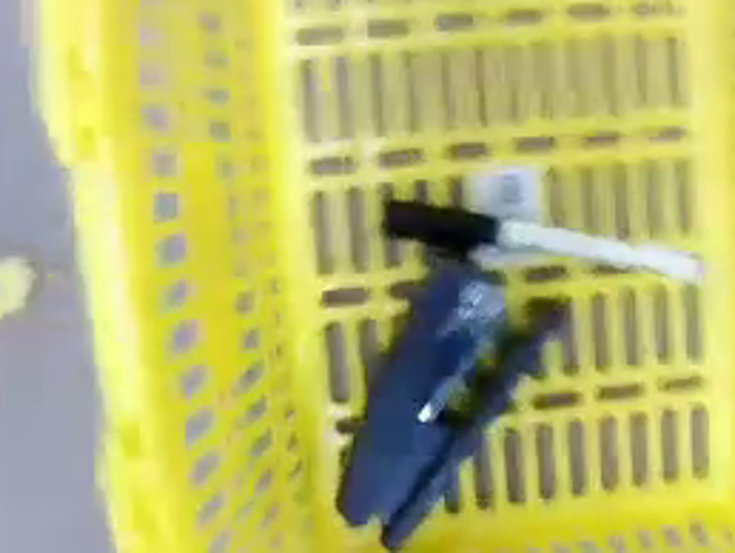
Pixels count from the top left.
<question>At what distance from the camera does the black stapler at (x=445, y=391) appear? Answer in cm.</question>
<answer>That's 40.3 cm.</answer>
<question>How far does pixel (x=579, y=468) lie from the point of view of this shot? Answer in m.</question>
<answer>0.431 m from the camera.</answer>
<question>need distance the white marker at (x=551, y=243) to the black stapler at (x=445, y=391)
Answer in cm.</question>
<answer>My estimate is 7.3 cm.</answer>
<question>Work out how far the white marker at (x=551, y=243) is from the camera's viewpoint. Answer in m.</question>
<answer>The depth is 0.412 m.</answer>
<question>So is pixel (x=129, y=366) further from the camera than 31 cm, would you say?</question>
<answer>No.</answer>
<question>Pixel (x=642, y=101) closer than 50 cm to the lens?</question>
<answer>Yes.</answer>
